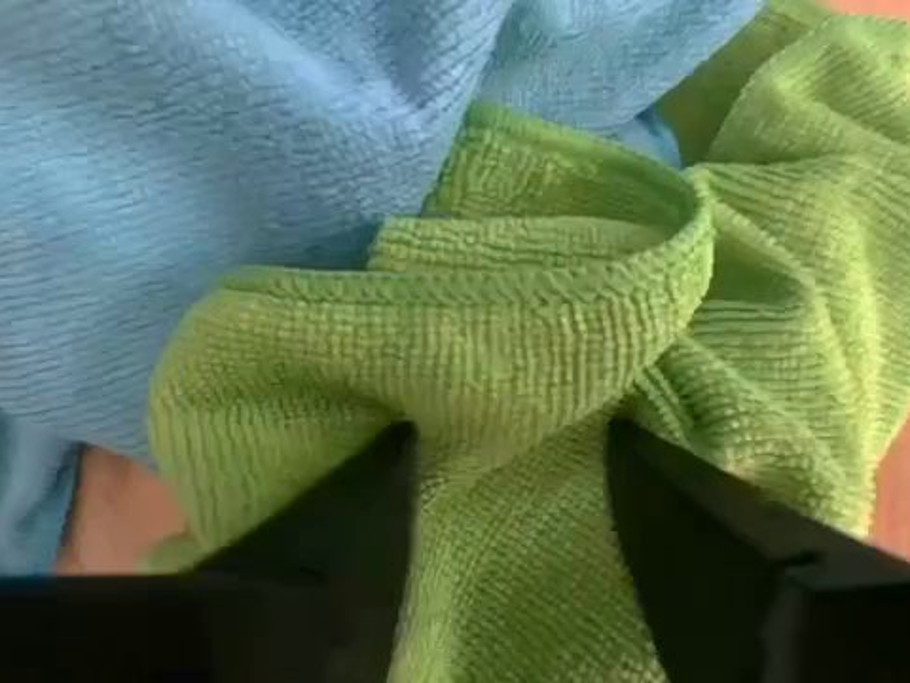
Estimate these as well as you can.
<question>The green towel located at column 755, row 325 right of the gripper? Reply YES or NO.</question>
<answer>YES</answer>
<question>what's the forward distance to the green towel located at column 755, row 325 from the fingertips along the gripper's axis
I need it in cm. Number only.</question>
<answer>0.9</answer>
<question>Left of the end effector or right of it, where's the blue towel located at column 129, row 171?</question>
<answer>left</answer>
